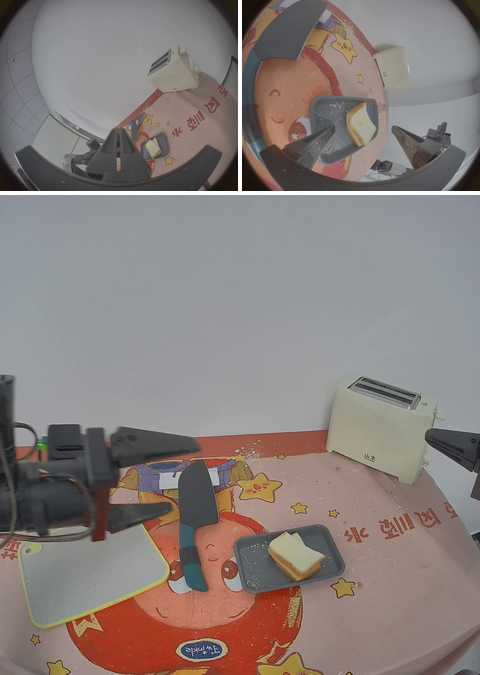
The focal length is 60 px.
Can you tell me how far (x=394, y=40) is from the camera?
1.037 feet

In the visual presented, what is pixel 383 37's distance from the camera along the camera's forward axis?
30.2 cm
